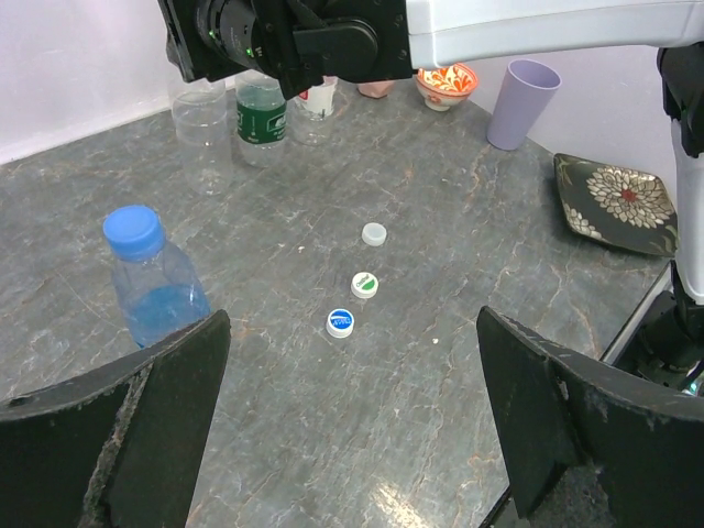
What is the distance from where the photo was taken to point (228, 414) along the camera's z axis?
0.418m

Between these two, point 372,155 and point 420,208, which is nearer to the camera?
point 420,208

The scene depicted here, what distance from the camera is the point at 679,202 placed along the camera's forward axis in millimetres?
372

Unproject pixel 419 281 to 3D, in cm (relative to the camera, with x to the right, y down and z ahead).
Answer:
(7.8, 2.0, 55.0)

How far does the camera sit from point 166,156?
0.619 metres

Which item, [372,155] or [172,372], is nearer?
[172,372]

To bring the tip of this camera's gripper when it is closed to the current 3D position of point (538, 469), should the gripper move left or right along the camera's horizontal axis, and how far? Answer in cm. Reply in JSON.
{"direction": "right", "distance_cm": 4.4}

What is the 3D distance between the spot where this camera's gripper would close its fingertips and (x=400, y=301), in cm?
38.2

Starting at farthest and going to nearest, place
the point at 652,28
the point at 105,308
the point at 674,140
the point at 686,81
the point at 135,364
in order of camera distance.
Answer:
the point at 105,308, the point at 674,140, the point at 686,81, the point at 652,28, the point at 135,364

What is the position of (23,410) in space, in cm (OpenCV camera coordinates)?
(-5.4, 2.3, 6.8)

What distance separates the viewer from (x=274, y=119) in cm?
57.0

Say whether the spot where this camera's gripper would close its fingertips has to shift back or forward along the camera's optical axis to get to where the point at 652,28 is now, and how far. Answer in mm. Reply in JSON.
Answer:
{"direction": "forward", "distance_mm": 108}

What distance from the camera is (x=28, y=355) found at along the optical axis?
422mm

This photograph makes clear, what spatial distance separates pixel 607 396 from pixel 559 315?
520 millimetres

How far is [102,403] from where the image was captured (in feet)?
0.248

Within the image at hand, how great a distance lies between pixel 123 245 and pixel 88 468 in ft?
0.708

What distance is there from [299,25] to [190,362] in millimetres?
252

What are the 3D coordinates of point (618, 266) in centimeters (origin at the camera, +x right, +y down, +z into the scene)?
(37.7, 0.2, 61.9)

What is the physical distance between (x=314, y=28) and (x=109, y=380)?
263 mm

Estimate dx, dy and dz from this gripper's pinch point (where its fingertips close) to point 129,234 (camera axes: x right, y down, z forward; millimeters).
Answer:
(-137, -37, 110)

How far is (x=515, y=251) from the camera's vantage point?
0.607m

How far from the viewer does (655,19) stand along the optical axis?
0.832 feet

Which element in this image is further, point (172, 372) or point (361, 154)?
point (361, 154)

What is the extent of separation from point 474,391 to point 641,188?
502mm

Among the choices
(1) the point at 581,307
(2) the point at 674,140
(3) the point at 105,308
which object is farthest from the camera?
(1) the point at 581,307

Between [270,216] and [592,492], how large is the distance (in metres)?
0.538

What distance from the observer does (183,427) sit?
10.9cm
